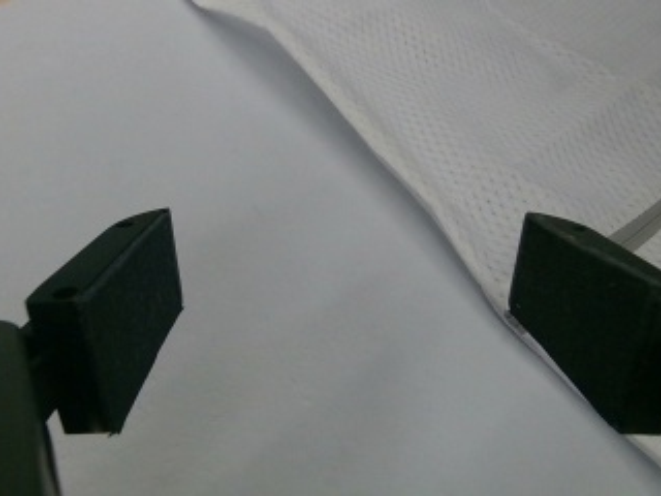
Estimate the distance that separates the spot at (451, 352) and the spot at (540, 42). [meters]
approx 0.270 m
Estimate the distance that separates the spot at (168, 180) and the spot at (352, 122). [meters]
approx 0.108 m
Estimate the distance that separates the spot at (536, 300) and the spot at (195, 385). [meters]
approx 0.133 m
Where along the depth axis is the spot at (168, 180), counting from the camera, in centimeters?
The camera is 22.8 cm from the spot at (168, 180).
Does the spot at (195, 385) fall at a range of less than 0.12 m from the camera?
No.
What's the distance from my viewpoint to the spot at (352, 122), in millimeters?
Roughly 258 mm from the viewpoint.
